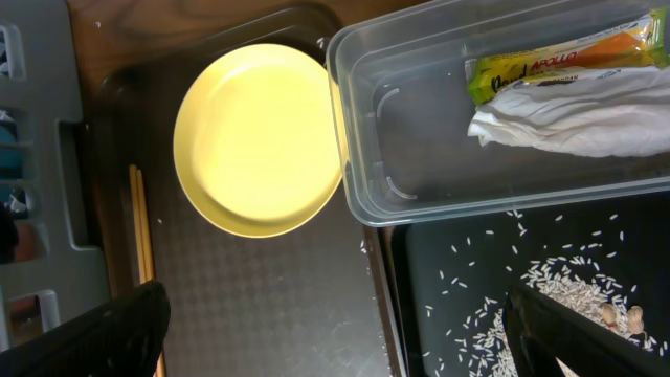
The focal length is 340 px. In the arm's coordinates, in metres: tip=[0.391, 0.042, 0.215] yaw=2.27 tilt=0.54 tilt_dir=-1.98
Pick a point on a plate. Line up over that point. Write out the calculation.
Plate: at (260, 137)
Spot straight below the gripper: (396, 238)
Gap right in the image ≈ -0.136 m
Gap up in the image ≈ 0.098 m
Image right, in the arm's axes = (cos(yaw), sin(yaw)) = (cos(2.27), sin(2.27)) = (-0.644, 0.765)
Image up, in the arm's axes = (-sin(yaw), cos(yaw)) = (-0.765, -0.644)
Move = gap right × image right + gap up × image up = -0.136 × (-0.644, 0.765) + 0.098 × (-0.765, -0.644) = (0.013, -0.167) m
New position = tip + move = (0.391, 0.042) + (0.013, -0.167) = (0.404, -0.125) m
Distance to move = √(0.013² + (-0.167)²) = 0.168 m
Already lined up (within 0.02 m)? 0.168 ≥ 0.02, so no
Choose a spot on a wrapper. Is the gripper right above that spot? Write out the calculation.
Wrapper: at (565, 63)
Spot straight below the gripper: (396, 238)
Gap right in the image ≈ 0.131 m
Gap up in the image ≈ 0.140 m
Image right, in the arm's axes = (cos(yaw), sin(yaw)) = (cos(2.27), sin(2.27)) = (-0.644, 0.765)
Image up, in the arm's axes = (-sin(yaw), cos(yaw)) = (-0.765, -0.644)
Move = gap right × image right + gap up × image up = 0.131 × (-0.644, 0.765) + 0.140 × (-0.765, -0.644) = (-0.191, 0.010) m
New position = tip + move = (0.391, 0.042) + (-0.191, 0.010) = (0.200, 0.052) m
Distance to move = √((-0.191)² + 0.010²) = 0.191 m
Lined up (within 0.02 m)? 0.191 ≥ 0.02, so no
